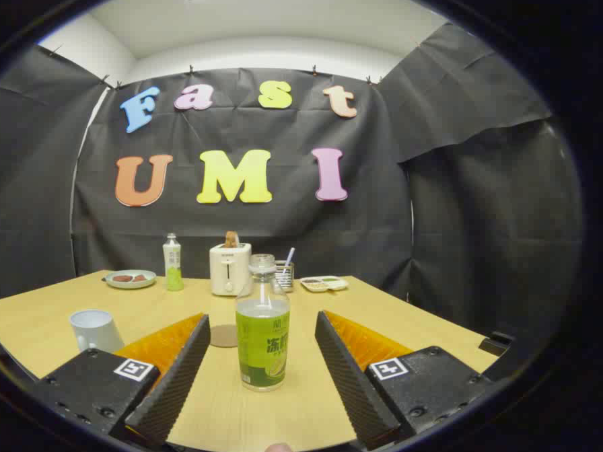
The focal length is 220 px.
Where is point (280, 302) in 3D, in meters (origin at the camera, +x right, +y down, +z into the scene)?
(-0.019, 0.085, 0.199)

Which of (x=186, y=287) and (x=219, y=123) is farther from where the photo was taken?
(x=219, y=123)

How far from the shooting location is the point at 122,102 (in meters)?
0.736

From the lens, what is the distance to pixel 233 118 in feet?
2.889

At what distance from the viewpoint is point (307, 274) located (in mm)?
904

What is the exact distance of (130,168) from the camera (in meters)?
0.763

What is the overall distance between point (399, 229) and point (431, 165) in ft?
1.268

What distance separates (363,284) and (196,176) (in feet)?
2.742

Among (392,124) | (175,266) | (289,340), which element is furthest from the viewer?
(392,124)

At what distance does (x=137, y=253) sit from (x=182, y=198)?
1.179 feet

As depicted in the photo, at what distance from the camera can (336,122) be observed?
3.240ft

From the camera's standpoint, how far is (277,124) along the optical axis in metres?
0.927

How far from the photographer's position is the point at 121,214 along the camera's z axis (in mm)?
740

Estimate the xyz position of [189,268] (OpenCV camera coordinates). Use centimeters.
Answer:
(-46.3, 20.4, 80.5)

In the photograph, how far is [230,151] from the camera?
34.46 inches

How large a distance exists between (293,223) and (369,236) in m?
0.347

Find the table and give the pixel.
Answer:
(31, 321)

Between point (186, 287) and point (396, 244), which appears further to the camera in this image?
point (396, 244)
